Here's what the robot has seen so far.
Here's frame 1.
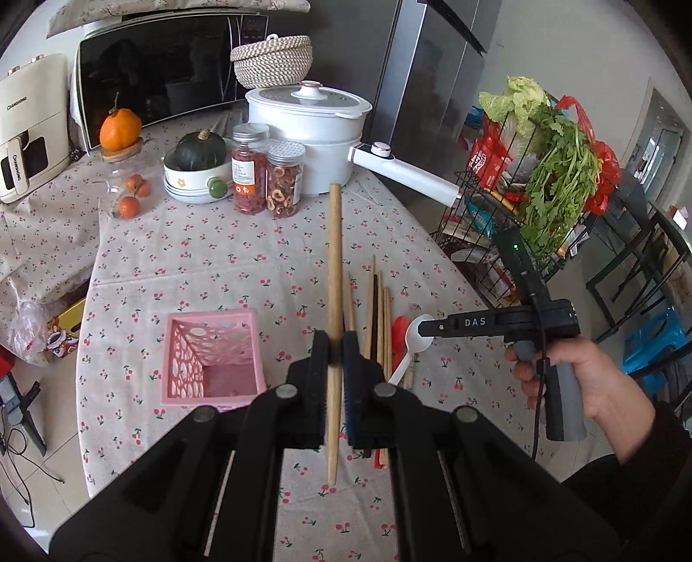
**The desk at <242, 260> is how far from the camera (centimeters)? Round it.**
It's about 36 centimetres away.

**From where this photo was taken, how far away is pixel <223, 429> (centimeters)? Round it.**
Roughly 7 centimetres.

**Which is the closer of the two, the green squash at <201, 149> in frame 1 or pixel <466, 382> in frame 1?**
Pretty sure it's pixel <466, 382> in frame 1.

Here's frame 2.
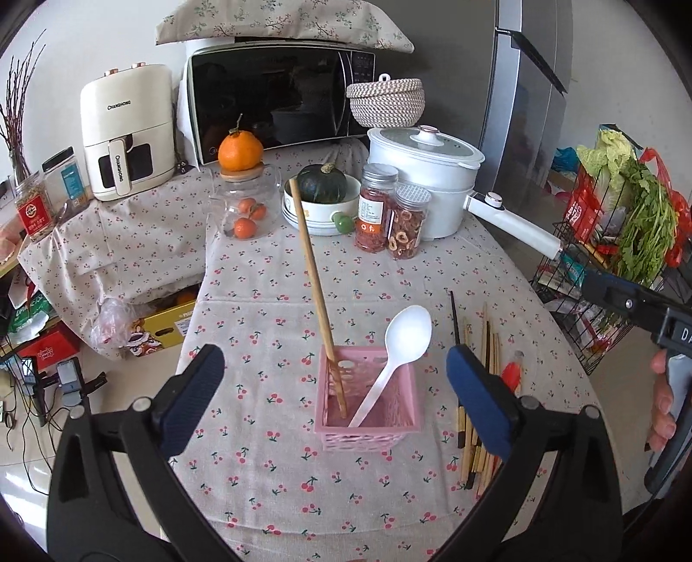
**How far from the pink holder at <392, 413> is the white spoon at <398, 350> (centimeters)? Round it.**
I get 8 centimetres.

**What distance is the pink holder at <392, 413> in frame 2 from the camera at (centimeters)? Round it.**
Roughly 22 centimetres from the viewpoint.

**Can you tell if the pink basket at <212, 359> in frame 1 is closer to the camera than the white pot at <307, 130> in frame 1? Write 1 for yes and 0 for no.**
1

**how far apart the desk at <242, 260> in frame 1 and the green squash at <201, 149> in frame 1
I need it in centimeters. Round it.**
Roughly 22 centimetres.

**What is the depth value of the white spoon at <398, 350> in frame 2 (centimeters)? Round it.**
20 centimetres, roughly.

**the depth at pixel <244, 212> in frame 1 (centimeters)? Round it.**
43 centimetres from the camera.

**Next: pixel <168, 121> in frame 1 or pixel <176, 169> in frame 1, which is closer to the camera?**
It looks like pixel <176, 169> in frame 1 is nearer.

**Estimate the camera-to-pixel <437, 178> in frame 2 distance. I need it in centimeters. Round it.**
Roughly 40 centimetres.

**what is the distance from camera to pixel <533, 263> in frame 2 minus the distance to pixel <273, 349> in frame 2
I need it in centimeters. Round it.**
Looks like 64 centimetres.

